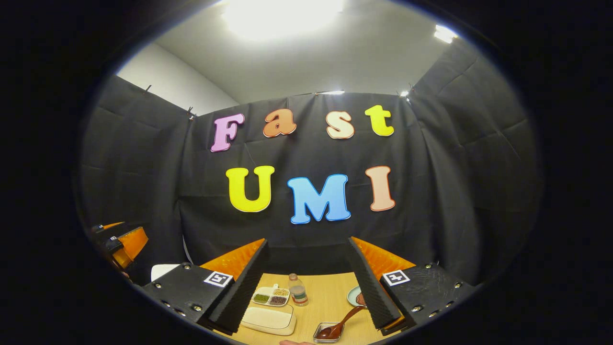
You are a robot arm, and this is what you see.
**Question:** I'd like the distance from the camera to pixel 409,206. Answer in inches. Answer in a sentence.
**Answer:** Pixel 409,206 appears at a camera distance of 30 in.

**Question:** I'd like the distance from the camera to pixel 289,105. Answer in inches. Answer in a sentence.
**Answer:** Pixel 289,105 appears at a camera distance of 41 in.

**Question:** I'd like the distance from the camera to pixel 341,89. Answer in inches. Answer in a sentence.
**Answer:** Pixel 341,89 appears at a camera distance of 85 in.

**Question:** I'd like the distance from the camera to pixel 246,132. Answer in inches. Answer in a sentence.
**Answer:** Pixel 246,132 appears at a camera distance of 39 in.

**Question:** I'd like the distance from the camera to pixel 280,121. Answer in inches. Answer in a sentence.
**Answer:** Pixel 280,121 appears at a camera distance of 39 in.

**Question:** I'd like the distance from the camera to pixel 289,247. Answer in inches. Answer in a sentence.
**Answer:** Pixel 289,247 appears at a camera distance of 31 in.

